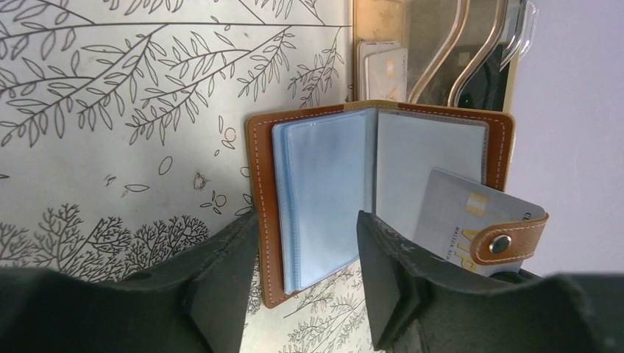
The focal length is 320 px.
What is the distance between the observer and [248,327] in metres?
0.165

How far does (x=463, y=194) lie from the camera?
0.520ft

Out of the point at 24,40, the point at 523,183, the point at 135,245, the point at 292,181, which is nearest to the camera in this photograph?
the point at 24,40

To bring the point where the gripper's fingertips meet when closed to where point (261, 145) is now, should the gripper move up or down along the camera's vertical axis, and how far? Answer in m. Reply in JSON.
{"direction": "up", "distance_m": 0.034}

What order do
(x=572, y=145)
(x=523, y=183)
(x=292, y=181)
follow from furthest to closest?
(x=523, y=183) → (x=572, y=145) → (x=292, y=181)

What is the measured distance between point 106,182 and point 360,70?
14.6cm

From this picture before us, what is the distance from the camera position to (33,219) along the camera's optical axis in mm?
88

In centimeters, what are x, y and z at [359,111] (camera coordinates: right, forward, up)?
(2.6, 17.7, 3.8)

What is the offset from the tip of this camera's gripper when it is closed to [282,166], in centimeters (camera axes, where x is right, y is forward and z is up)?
(-1.3, 0.2, 2.5)

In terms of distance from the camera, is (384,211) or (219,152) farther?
(384,211)

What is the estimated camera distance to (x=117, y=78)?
0.097 meters

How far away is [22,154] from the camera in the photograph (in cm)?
8.3

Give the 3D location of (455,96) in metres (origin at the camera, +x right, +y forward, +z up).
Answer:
(0.101, 0.224, 0.059)

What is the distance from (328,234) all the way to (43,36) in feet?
0.480

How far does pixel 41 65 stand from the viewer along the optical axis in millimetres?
83

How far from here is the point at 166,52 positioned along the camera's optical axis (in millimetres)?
107

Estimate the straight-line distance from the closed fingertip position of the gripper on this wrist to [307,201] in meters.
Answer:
0.018

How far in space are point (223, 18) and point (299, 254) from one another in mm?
117

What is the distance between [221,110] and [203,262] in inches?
2.66

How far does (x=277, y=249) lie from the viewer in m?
0.162

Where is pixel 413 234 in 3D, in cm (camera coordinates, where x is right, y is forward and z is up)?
(5.8, 18.3, -3.2)

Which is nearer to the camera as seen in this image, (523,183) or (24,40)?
(24,40)

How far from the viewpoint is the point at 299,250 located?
0.170 meters

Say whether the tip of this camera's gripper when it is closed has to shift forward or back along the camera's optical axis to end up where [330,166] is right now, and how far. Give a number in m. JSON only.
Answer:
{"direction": "forward", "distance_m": 0.021}

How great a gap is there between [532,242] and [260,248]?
4.88 inches

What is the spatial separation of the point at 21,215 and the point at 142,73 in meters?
0.053

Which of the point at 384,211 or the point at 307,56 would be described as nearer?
the point at 307,56
